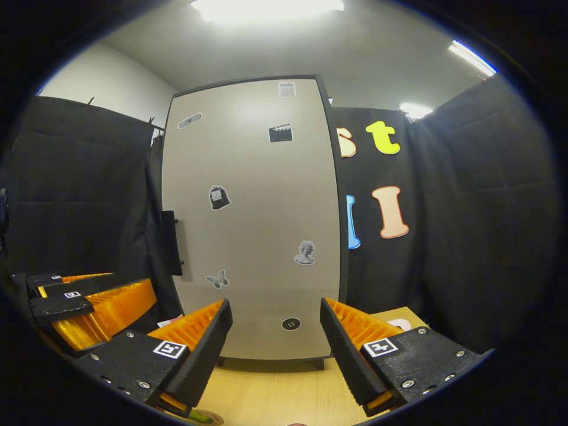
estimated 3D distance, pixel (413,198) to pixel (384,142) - 16 inches
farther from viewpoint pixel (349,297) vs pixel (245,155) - Pixel (349,297)
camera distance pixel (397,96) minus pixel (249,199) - 46 inches
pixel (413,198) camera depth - 34 inches
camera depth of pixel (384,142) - 37 inches
